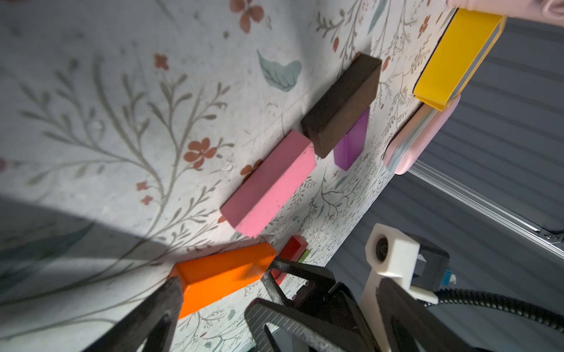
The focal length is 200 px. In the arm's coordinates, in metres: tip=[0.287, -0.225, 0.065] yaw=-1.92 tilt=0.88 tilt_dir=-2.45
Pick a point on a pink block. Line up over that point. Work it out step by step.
Pink block: at (255, 203)
Spot straight below the gripper: (223, 222)
Gap right in the picture ≈ 0.015 m
Gap up in the picture ≈ 0.018 m
Picture right, in the arm's axes = (cos(yaw), sin(yaw)) = (cos(-1.92), sin(-1.92)) = (-0.342, -0.940)
Picture up, in the arm's axes = (-sin(yaw), cos(yaw)) = (0.940, -0.342)
Move = gap right × picture right + gap up × picture up = 0.015 × (-0.342, -0.940) + 0.018 × (0.940, -0.342) = (0.012, -0.020) m
Goal = tip + move = (0.287, -0.225) + (0.012, -0.020) = (0.299, -0.245) m
Length of the move = √(0.012² + (-0.020)²) = 0.023 m
Lined up before the move (within 0.02 m)? 0.023 ≥ 0.02, so no
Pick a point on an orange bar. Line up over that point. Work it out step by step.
Orange bar: at (214, 275)
Spot straight below the gripper: (223, 222)
Gap right in the picture ≈ -0.020 m
Gap up in the picture ≈ -0.017 m
Picture right, in the arm's axes = (cos(yaw), sin(yaw)) = (cos(-1.92), sin(-1.92)) = (-0.342, -0.940)
Picture up, in the arm's axes = (-sin(yaw), cos(yaw)) = (0.940, -0.342)
Move = gap right × picture right + gap up × picture up = -0.020 × (-0.342, -0.940) + (-0.017) × (0.940, -0.342) = (-0.009, 0.025) m
Goal = tip + move = (0.287, -0.225) + (-0.009, 0.025) = (0.278, -0.200) m
Length of the move = √((-0.009)² + 0.025²) = 0.027 m
Lined up before the move (within 0.02 m)? 0.027 ≥ 0.02, so no
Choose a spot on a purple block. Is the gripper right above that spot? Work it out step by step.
Purple block: at (347, 150)
Spot straight below the gripper: (223, 222)
Gap right in the picture ≈ 0.107 m
Gap up in the picture ≈ -0.006 m (measured parallel to the ground, though from here the point appears above the landing spot)
Picture right, in the arm's axes = (cos(yaw), sin(yaw)) = (cos(-1.92), sin(-1.92)) = (-0.342, -0.940)
Picture up, in the arm's axes = (-sin(yaw), cos(yaw)) = (0.940, -0.342)
Move = gap right × picture right + gap up × picture up = 0.107 × (-0.342, -0.940) + (-0.006) × (0.940, -0.342) = (-0.042, -0.099) m
Goal = tip + move = (0.287, -0.225) + (-0.042, -0.099) = (0.245, -0.324) m
Length of the move = √((-0.042)² + (-0.099)²) = 0.108 m
Lined up (within 0.02 m)? 0.108 ≥ 0.02, so no
